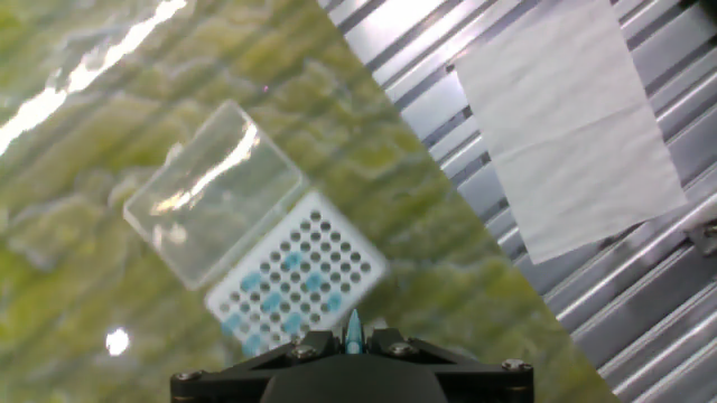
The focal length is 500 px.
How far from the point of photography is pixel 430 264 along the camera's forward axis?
0.424 m

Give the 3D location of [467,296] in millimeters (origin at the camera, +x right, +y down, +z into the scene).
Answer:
(89, 83, 424)

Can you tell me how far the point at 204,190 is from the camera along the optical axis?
422 mm

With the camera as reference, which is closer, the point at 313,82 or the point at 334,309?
the point at 334,309

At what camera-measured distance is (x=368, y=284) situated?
367mm

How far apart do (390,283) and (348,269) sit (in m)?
0.069

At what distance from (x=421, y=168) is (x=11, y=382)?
0.391 m

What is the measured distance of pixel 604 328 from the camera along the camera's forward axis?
42.7 cm

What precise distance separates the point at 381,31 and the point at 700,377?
0.396m

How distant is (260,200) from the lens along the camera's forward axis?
0.422 metres

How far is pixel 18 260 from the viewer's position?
425 millimetres

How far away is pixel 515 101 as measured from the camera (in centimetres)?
42.0

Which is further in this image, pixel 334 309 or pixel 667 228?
pixel 667 228

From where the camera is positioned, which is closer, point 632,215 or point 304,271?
point 304,271

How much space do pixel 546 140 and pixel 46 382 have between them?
0.465 meters

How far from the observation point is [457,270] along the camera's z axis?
0.424 metres

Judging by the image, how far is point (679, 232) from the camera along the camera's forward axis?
1.390 ft

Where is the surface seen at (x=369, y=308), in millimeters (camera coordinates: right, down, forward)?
(6, 94, 425)

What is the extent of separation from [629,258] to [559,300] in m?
0.068

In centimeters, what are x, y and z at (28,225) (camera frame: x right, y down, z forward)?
(-27.8, 2.4, 42.5)

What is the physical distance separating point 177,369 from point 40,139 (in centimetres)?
22.3
